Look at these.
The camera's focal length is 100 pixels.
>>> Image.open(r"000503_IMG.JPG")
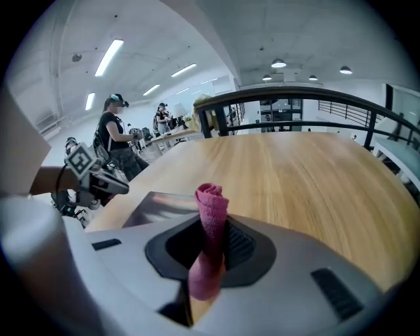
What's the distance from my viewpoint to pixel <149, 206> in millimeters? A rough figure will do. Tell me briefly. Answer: Pixel <149, 206> sits about 251 mm away.
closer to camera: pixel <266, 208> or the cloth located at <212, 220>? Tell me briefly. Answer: The cloth located at <212, 220>.
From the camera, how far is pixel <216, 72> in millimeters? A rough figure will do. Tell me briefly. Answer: It's roughly 3716 mm from the lens.
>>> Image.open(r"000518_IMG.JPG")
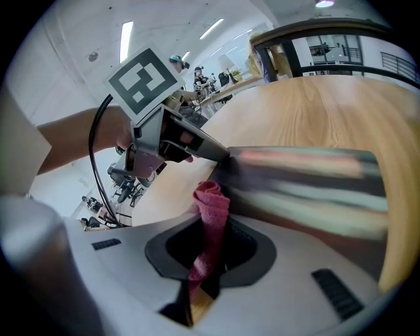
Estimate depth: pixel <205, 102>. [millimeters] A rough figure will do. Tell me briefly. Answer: Approximately 1253 mm.
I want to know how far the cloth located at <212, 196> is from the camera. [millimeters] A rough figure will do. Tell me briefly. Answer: The camera is 94 mm from the cloth located at <212, 196>.
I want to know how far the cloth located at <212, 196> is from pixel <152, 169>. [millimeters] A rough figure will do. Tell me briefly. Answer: They're about 100 mm apart.
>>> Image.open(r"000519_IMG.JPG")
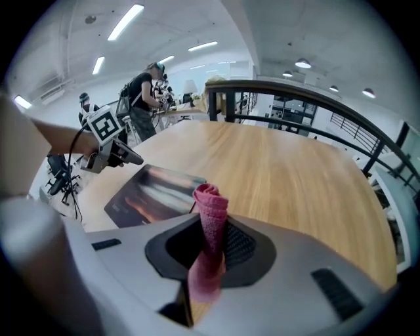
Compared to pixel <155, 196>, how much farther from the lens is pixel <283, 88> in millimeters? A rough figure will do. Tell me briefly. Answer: It's 205 mm farther away.
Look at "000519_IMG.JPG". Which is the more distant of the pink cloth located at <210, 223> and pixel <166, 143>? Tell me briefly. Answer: That would be pixel <166, 143>.
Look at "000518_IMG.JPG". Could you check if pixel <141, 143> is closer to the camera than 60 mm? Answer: no
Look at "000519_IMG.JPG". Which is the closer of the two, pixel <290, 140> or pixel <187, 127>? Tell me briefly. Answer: Pixel <290, 140>.
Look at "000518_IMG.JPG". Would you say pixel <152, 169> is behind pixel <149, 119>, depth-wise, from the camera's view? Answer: yes
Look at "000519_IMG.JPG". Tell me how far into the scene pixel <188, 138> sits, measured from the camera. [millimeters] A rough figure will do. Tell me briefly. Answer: Approximately 446 mm.
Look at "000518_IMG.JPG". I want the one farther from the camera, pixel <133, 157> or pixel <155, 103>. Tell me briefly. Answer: Farther: pixel <133, 157>
